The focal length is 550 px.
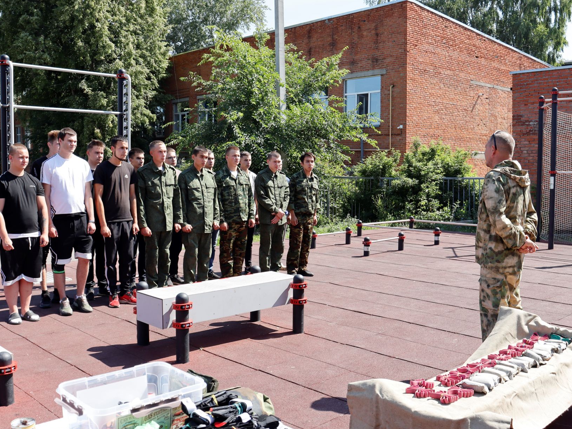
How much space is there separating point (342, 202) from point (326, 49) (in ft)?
25.9

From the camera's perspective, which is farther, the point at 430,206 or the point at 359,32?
the point at 359,32

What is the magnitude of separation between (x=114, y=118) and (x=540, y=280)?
79.0 feet

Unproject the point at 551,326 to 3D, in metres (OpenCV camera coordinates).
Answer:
(2.18, 0.92, 4.51)

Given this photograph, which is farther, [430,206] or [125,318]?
[430,206]

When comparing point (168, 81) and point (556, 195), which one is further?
point (168, 81)

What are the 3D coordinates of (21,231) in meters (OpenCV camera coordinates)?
(-3.00, 0.19, 6.31)

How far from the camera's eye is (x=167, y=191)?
7.80 meters

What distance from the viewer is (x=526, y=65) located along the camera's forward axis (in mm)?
26232

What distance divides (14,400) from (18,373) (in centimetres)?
69

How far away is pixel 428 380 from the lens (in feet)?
11.7

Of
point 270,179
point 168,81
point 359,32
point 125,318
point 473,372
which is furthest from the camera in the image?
point 168,81

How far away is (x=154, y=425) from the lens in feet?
10.3

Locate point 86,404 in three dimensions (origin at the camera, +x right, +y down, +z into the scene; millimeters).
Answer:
(-1212, 1158, 3378)

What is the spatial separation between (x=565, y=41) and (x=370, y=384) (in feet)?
136

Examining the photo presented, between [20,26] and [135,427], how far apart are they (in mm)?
28454

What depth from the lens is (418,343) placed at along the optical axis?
231 inches

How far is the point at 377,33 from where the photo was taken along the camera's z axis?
21.4m

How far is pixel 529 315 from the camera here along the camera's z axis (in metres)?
4.52

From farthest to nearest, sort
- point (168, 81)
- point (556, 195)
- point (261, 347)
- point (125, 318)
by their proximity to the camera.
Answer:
point (168, 81) > point (556, 195) > point (125, 318) > point (261, 347)

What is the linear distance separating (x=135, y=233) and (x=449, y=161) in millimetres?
13369

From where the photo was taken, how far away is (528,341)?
13.9ft

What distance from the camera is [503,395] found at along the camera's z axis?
130 inches
